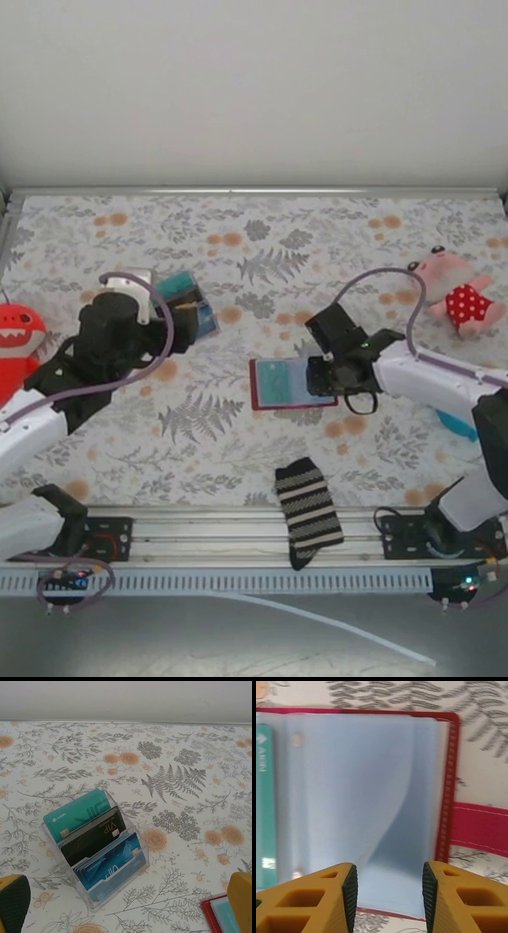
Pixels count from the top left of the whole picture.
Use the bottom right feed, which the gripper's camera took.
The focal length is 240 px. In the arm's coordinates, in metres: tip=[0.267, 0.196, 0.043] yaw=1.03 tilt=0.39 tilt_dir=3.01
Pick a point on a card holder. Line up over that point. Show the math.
Card holder: at (452, 782)
Spot straight below the gripper: (398, 849)
Gap right in the picture ≈ 0.025 m
Gap up in the picture ≈ 0.034 m
Picture right, in the arm's axes = (cos(yaw), sin(yaw)) = (cos(1.03), sin(1.03)) = (0.515, 0.857)
Picture up, in the arm's axes = (-sin(yaw), cos(yaw)) = (-0.857, 0.515)
Move = gap right * picture right + gap up * picture up = 0.025 * (0.515, 0.857) + 0.034 * (-0.857, 0.515) = (-0.016, 0.039) m
New position = tip + move = (0.267, 0.196) + (-0.016, 0.039) = (0.251, 0.235) m
Distance to move = sqrt((-0.016)^2 + 0.039^2) = 0.042 m
Already lined up (within 0.02 m)? 0.042 >= 0.02, so no
